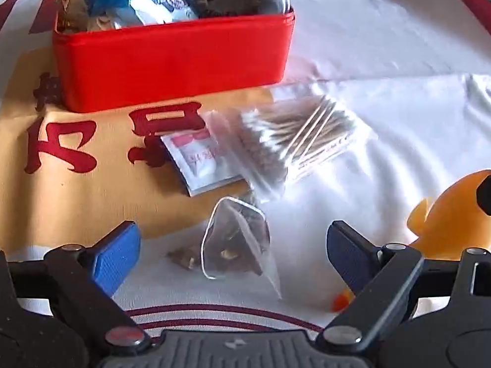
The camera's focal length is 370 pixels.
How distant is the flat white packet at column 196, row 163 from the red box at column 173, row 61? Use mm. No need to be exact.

77

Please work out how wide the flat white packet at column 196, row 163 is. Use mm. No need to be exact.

30

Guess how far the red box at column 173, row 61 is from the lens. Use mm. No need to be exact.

248

